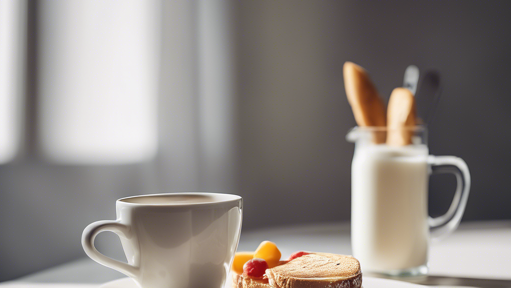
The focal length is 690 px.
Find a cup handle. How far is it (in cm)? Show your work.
Position in the image: (459, 194)
Endpoints: (446, 235), (453, 156)
Apparent size = √((453 − 446)² + (235 − 156)²) = 79 px
Physical size ≈ 7.2 cm
Distance = focal length × physical size ÷ apparent size = 690 × 7.2 ÷ 79 = 62.9 cm
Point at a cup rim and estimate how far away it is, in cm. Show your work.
Position in the image: (225, 200)
Endpoints: (115, 201), (241, 198)
Apparent size = √((241 − 115)² + (201 − 198)²) = 126 px
Physical size ≈ 8.7 cm
Distance = focal length × physical size ÷ apparent size = 690 × 8.7 ÷ 126 = 47.6 cm
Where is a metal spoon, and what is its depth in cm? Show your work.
Position in the image: (428, 96)
Endpoints: (424, 123), (432, 70)
Apparent size = √((432 − 424)² + (123 − 70)²) = 54 px
Physical size ≈ 5.1 cm
Distance = focal length × physical size ÷ apparent size = 690 × 5.1 ÷ 54 = 65.2 cm
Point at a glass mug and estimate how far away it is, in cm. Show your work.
Position in the image: (399, 200)
Endpoints: (398, 274), (400, 130)
Apparent size = √((400 − 398)² + (274 − 130)²) = 144 px
Physical size ≈ 12.4 cm
Distance = focal length × physical size ÷ apparent size = 690 × 12.4 ÷ 144 = 59.4 cm
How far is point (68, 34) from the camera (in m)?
0.76
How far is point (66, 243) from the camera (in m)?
0.76
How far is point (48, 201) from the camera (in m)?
0.74
